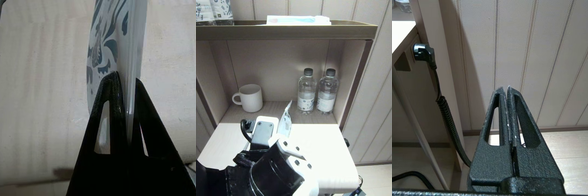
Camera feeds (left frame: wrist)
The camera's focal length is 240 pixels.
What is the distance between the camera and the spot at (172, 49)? 20.3 cm.
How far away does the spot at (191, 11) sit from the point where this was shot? 21.0 cm.
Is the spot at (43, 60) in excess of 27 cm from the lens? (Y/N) N.
